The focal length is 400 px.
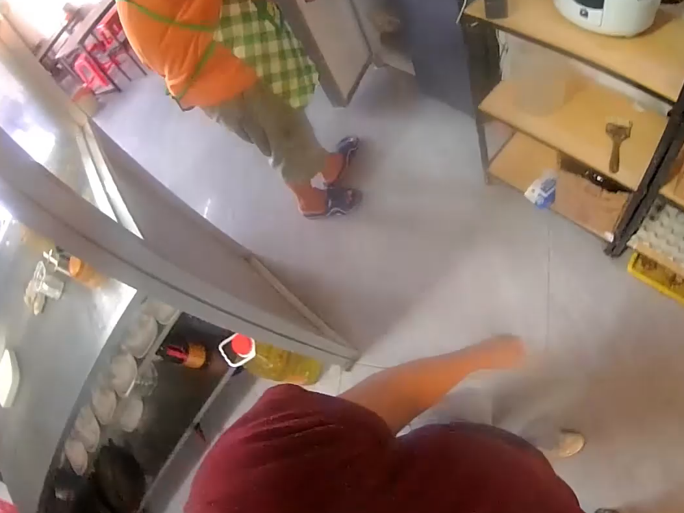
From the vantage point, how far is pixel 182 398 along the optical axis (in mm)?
1730

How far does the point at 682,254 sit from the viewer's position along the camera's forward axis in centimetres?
99.8

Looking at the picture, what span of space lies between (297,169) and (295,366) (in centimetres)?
71.1

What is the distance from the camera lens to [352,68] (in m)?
1.794

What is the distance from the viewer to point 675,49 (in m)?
0.555

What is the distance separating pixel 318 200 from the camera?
1.679 m

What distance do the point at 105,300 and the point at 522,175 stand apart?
144.8 cm

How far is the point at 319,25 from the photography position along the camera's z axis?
1.451 meters

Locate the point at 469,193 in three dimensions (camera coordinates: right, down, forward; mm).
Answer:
(501, -249, 1505)

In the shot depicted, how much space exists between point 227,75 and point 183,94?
0.155 m

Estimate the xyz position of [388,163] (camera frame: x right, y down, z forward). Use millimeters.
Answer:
(201, -407, 1710)

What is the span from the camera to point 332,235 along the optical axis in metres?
1.710

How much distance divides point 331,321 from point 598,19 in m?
1.374

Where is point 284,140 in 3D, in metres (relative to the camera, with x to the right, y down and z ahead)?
(-0.206, -0.380, 1.306)

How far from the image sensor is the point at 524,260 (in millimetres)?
1381

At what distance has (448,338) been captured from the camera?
1.372 meters
